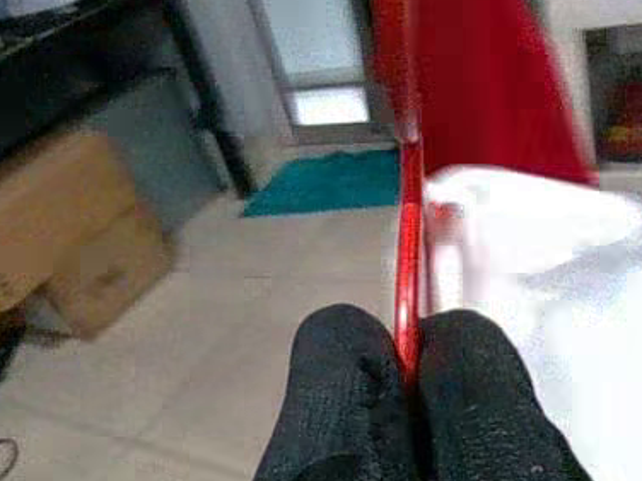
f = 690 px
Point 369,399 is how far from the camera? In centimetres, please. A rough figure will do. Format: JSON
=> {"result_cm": 7}
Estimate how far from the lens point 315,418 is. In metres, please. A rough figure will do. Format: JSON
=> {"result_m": 0.07}
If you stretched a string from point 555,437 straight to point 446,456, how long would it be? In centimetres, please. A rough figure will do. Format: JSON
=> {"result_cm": 1}
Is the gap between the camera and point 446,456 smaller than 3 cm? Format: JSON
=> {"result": false}
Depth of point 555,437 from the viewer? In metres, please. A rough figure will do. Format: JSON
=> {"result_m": 0.07}
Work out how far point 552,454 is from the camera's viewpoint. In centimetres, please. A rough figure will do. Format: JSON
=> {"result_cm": 6}
